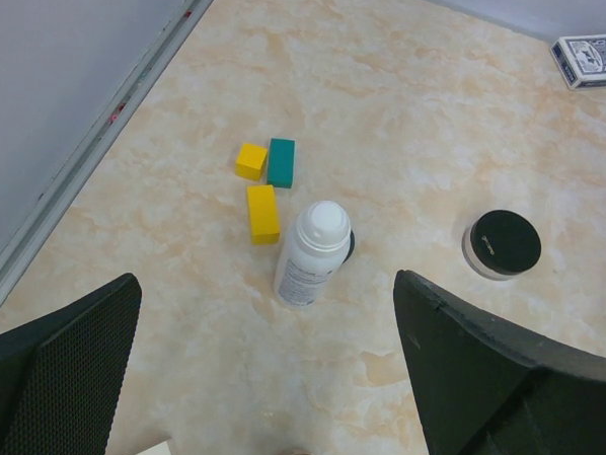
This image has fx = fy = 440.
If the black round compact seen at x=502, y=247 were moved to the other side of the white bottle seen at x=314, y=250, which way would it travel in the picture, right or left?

left

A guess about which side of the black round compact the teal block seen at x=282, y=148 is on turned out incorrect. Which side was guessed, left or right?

right

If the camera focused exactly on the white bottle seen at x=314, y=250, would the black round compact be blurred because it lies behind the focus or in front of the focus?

behind the focus

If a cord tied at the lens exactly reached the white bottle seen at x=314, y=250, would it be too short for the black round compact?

yes

